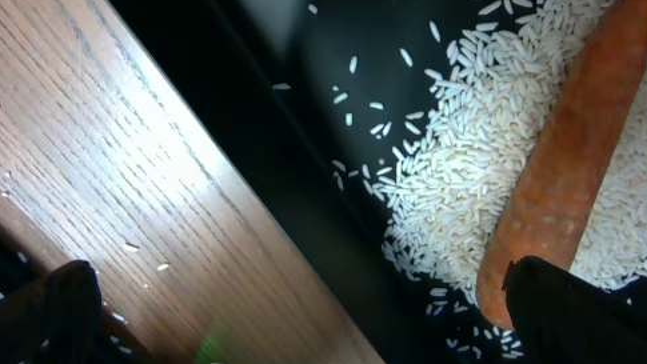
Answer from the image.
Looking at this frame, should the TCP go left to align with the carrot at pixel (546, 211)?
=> No.
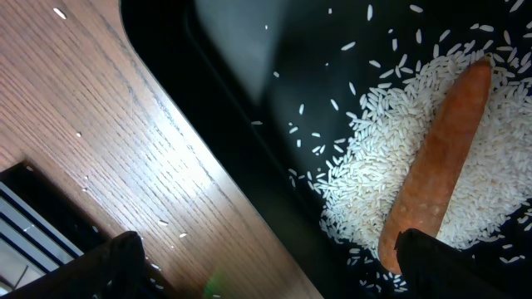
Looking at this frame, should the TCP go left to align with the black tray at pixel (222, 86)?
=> Yes.
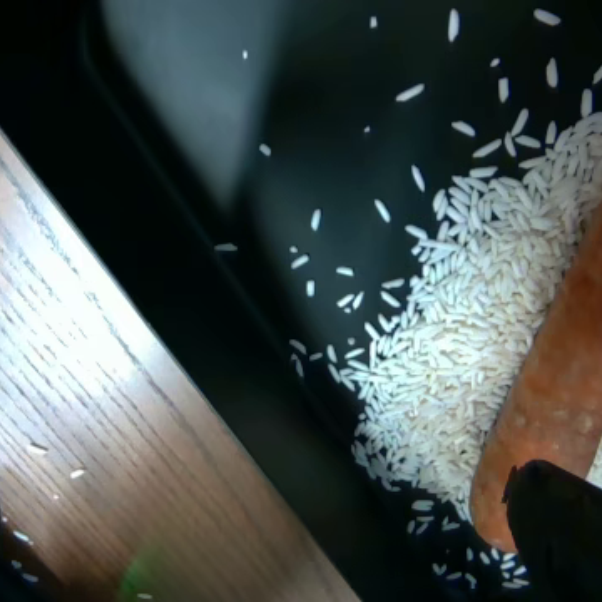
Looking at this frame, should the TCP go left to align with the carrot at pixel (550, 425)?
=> No.
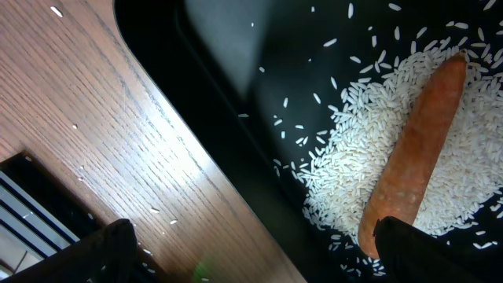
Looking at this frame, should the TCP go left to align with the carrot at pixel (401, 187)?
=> No.
